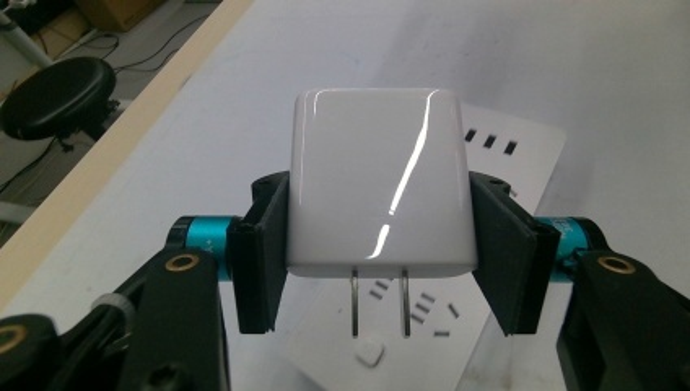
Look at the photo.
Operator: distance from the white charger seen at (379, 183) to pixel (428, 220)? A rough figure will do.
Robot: From the white charger seen at (379, 183) to pixel (428, 220) it is 16 millimeters.
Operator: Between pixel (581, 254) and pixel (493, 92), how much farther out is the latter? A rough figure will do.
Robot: Relative to pixel (581, 254), pixel (493, 92) is further back by 236 millimeters.
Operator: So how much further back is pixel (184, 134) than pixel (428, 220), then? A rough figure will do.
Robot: Pixel (184, 134) sits deeper in the scene than pixel (428, 220), by 268 millimeters.
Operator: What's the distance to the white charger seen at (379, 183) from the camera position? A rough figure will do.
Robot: The camera is separated from the white charger seen at (379, 183) by 97 millimeters.
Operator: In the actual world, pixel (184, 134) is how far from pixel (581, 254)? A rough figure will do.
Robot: The vector from pixel (184, 134) to pixel (581, 254) has a length of 366 millimeters.
